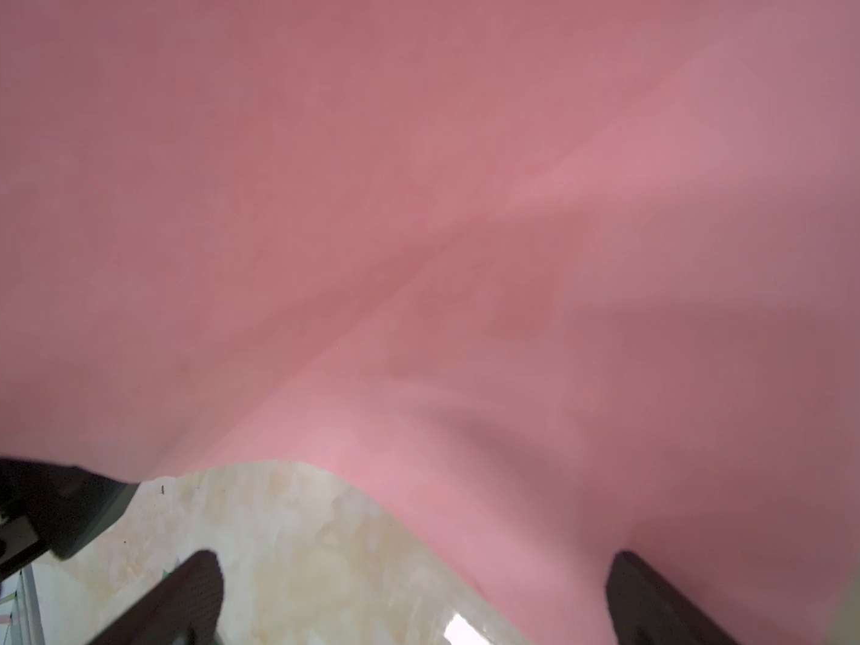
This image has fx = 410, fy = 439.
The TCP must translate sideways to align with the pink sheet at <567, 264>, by 0.041 m to the right.
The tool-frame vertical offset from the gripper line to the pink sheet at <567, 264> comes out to 0.058 m up.
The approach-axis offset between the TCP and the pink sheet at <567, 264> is 0.047 m.
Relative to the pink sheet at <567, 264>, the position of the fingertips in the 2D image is lower.
